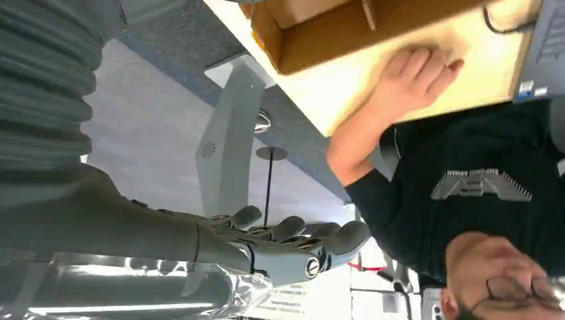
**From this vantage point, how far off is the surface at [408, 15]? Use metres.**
0.238

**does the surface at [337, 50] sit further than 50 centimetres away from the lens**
No

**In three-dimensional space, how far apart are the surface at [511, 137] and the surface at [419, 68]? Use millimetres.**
397

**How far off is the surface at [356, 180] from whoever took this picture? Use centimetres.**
70.5

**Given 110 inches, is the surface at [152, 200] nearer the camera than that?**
No

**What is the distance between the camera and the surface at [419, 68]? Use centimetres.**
42.3

